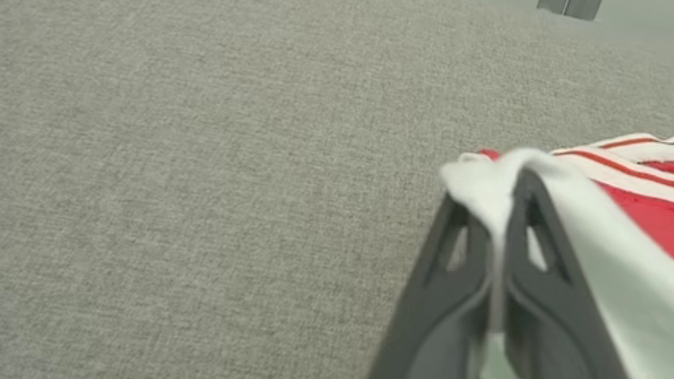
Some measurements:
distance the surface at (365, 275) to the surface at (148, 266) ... 6.8 cm.
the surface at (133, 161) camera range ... 25.3 cm.
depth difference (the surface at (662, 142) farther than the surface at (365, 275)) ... 7.0 cm.
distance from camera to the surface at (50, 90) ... 28.0 cm.
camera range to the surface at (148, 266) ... 21.8 cm.
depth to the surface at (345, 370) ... 19.6 cm.
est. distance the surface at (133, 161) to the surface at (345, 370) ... 11.4 cm.
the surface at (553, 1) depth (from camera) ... 71.2 cm.
